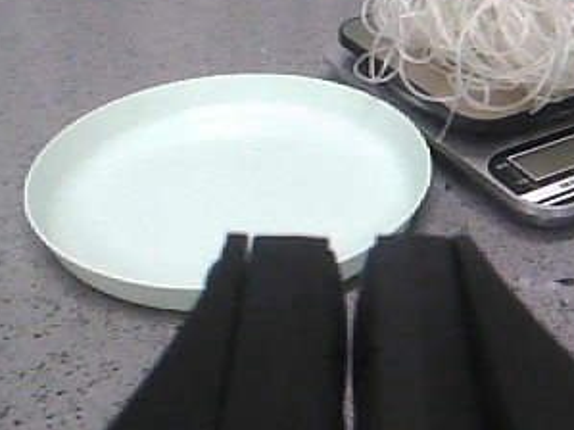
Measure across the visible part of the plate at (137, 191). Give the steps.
Real size ≈ 17.8 cm
Edge pixels: (32, 224), (426, 147)
Size in the image = sqrt((426 - 32)^2 + (224 - 147)^2) = 401 px
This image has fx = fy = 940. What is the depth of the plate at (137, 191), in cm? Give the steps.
Distance from the camera = focal length * real size / size in the image = 940 * 17.8 / 401 = 41.7 cm
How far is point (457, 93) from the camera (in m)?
0.452
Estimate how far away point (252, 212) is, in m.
0.428
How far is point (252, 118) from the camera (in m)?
0.504
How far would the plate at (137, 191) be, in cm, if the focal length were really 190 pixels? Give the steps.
Distance from the camera = focal length * real size / size in the image = 190 * 17.8 / 401 = 8.4 cm
